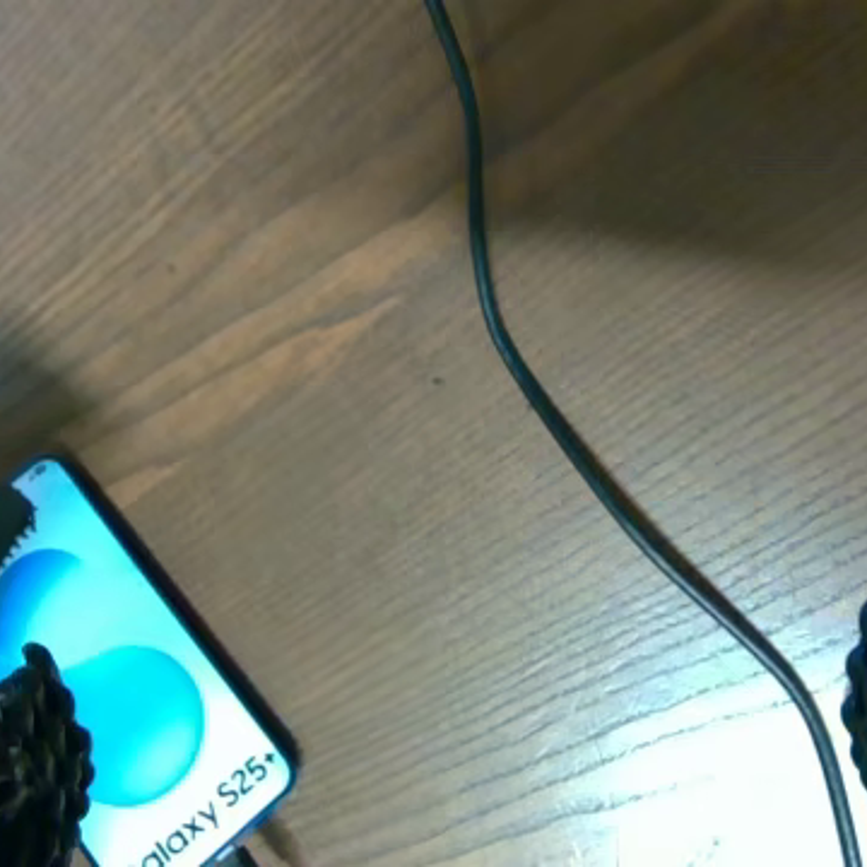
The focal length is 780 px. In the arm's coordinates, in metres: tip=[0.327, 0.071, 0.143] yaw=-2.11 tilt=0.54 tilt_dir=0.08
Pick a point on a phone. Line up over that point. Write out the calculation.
Phone: pixel (191, 742)
Going straight down, the gripper lands at: (607, 545)
Error right in the image ≈ -0.148 m
Error up in the image ≈ -0.078 m
Image right, in the arm's axes = (cos(yaw), sin(yaw)) = (cos(-2.11), sin(-2.11)) = (-0.513, -0.858)
Image up, in the arm's axes = (-sin(yaw), cos(yaw)) = (0.858, -0.513)
Move = error right * image right + error up * image up = -0.148 * (-0.513, -0.858) + (-0.078) * (0.858, -0.513) = (0.009, 0.167) m
Target = tip + move = (0.327, 0.071) + (0.009, 0.167) = (0.336, 0.238) m
Length of the move = sqrt(0.009^2 + 0.167^2) = 0.167 m
Already lined up (within 0.02 m)? 0.167 >= 0.02, so no
